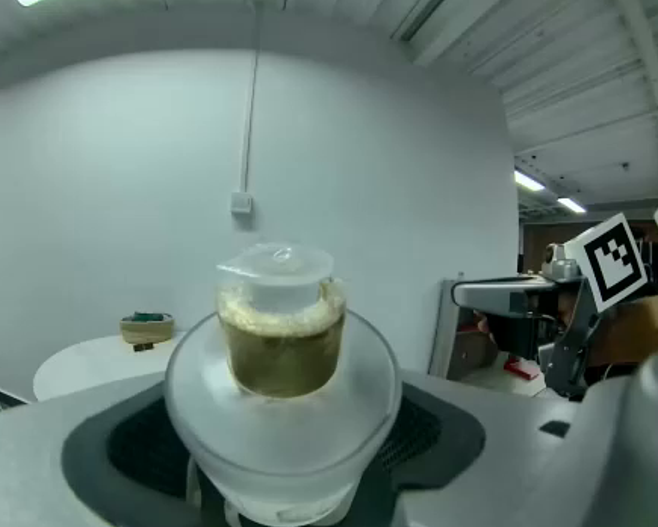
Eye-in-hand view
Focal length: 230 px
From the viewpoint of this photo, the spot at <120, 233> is 75cm away.
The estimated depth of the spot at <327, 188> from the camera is 107cm.
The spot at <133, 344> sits 66cm from the camera.
